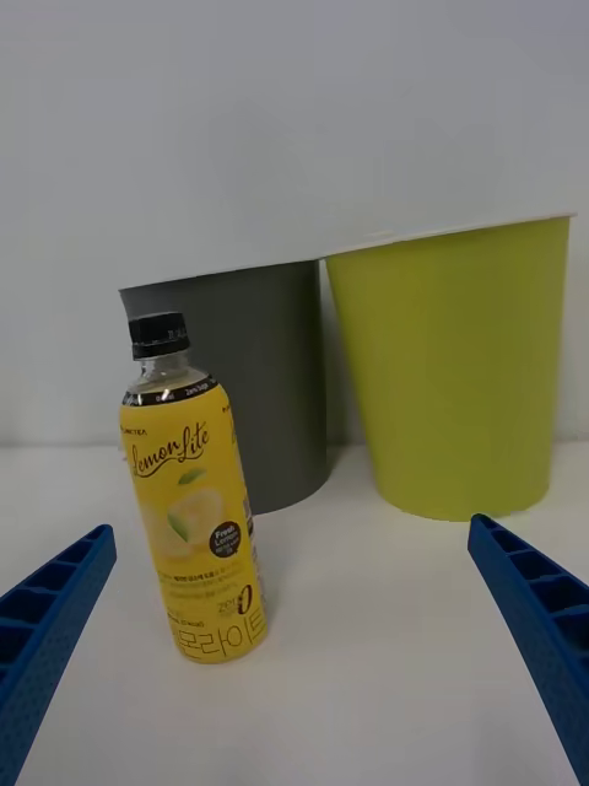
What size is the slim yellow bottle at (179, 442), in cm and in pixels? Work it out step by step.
Physical span ≈ 20.5 cm
Edges: (155, 315), (222, 661)
Span in the image = √((222 − 155)² + (661 − 315)²) = 352 px
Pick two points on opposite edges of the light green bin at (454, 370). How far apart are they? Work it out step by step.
Physical span ≈ 16.2 cm
Edges: (356, 393), (556, 361)
Span in the image = √((556 − 356)² + (393 − 361)²) = 203 px
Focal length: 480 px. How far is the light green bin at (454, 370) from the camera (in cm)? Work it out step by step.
Depth = focal length × physical span / span in the image = 480 × 16.2 / 203 = 38.3 cm
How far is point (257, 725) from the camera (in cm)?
24.2
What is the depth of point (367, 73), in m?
0.46
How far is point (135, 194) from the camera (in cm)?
59.2
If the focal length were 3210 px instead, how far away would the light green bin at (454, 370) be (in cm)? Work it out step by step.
Depth = focal length × physical span / span in the image = 3210 × 16.2 / 203 = 256.2 cm
